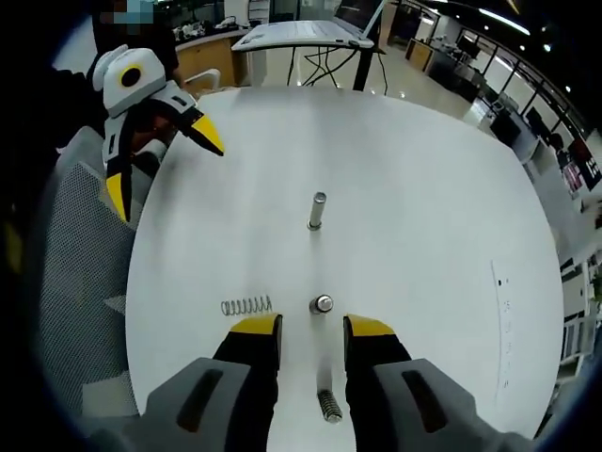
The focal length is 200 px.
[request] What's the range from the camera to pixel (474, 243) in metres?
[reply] 0.249 meters
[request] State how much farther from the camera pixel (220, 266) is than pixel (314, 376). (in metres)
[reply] 0.041 meters
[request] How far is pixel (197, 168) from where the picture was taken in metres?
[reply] 0.262 meters
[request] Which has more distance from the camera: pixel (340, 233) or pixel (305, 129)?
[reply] pixel (305, 129)
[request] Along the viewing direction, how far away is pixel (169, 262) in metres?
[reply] 0.201 meters
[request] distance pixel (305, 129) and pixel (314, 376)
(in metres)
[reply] 0.356 meters
